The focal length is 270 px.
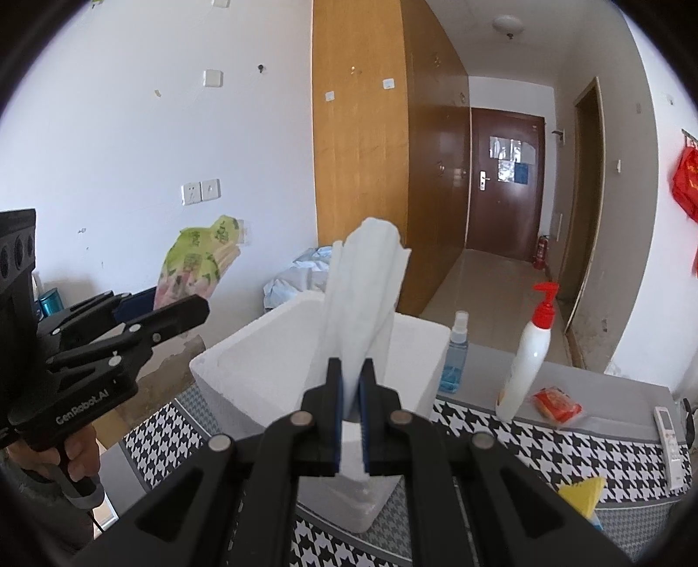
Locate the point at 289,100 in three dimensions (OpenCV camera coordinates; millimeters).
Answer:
(-325, -1069, 1146)

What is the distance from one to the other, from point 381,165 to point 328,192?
1.257 ft

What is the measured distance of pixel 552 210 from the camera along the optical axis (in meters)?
2.67

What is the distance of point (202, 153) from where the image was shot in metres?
0.87

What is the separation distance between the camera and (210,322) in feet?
3.72

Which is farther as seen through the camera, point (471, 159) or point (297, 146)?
point (471, 159)

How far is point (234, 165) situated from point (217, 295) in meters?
0.61

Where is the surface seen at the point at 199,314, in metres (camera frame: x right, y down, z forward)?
(-0.088, 0.010, 0.140)

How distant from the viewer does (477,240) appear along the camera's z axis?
135.35 inches

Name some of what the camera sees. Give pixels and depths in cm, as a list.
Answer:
- houndstooth cloth (545,454): 23.8 cm

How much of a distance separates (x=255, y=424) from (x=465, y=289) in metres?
2.54

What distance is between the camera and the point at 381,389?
0.10m

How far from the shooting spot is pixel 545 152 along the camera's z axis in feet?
7.83

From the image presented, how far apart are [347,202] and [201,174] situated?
2.729ft

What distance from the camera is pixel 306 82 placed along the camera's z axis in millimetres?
1181

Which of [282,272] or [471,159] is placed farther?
[471,159]

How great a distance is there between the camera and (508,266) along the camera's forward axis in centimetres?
297.1

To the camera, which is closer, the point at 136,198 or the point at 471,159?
the point at 136,198
